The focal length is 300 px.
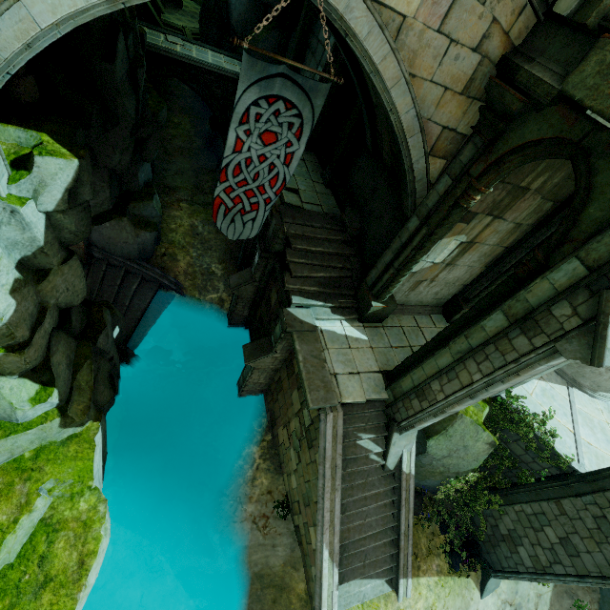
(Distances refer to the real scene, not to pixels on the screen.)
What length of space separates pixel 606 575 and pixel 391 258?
9.39 metres

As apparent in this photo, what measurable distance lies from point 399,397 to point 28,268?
9.41 meters

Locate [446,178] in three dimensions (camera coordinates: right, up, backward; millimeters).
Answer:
(3341, 2981, -7199)

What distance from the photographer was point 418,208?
313 inches

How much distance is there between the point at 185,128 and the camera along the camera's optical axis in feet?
67.7

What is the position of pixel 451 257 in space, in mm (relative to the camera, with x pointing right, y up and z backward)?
(4550, 1467, -9484)

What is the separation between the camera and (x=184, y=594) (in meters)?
8.96

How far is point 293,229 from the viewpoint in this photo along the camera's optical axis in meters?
10.1

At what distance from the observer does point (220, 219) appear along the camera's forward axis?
335 inches

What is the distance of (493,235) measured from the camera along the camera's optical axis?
9.04 meters

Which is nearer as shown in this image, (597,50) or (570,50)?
(597,50)

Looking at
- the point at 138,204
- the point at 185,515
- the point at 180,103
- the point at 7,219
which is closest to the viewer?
the point at 7,219

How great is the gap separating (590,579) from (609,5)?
39.3 ft

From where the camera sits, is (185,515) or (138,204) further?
(138,204)

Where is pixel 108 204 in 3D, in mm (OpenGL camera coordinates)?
(-7628, 3897, -11820)

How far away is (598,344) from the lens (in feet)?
15.0

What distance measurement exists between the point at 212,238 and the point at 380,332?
10548 mm

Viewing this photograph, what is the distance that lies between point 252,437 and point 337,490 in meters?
4.68

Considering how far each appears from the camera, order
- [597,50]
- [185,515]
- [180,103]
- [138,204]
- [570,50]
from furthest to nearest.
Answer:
[180,103]
[138,204]
[185,515]
[570,50]
[597,50]

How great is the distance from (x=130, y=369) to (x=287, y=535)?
8174 mm

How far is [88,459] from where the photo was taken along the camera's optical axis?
301 inches

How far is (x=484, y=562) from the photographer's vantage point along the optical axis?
10039mm

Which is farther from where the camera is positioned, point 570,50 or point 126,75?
point 126,75
